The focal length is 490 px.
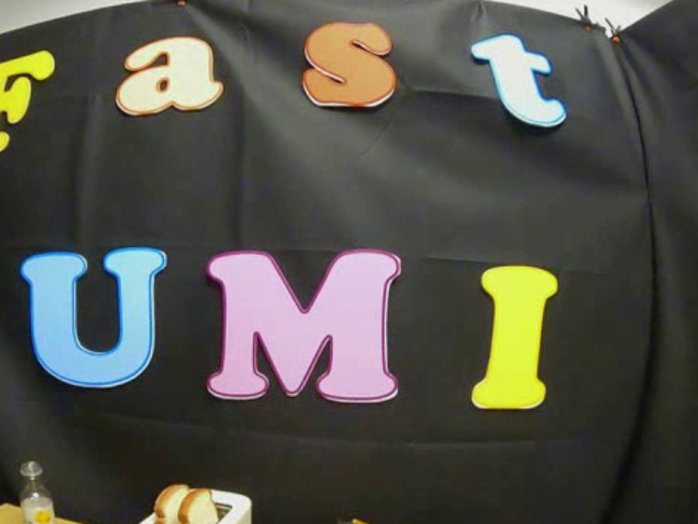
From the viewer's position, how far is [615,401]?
35.29 inches

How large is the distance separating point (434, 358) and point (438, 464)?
23.7 centimetres

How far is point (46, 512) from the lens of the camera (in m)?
0.595

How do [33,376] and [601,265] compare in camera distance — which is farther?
[601,265]

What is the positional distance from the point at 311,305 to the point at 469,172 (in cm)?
46.0

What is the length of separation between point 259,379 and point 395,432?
0.291 metres

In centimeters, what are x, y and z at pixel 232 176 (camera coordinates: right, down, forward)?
(-22.6, -19.9, 93.0)

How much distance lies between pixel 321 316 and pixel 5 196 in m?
0.751

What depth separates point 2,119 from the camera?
33.39 inches

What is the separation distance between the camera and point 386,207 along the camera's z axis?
94.3 centimetres

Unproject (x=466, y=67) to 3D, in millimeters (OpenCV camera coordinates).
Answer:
(309, -525, 1035)

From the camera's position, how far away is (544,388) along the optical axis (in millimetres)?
895

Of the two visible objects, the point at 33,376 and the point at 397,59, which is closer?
the point at 33,376

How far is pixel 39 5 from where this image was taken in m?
0.936

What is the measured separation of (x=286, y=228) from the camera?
0.919m

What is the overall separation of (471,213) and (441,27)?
0.567m

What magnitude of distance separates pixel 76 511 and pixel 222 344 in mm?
555

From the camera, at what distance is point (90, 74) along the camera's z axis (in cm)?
92.0

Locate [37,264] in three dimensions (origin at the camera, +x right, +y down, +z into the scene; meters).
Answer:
(-0.647, -0.011, 0.845)

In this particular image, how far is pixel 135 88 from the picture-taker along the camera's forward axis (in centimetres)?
94.4
